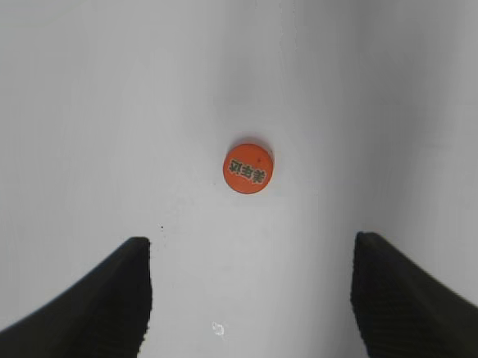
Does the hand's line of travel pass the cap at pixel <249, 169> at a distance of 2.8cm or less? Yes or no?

Yes

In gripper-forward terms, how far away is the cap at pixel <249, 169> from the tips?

10.9cm

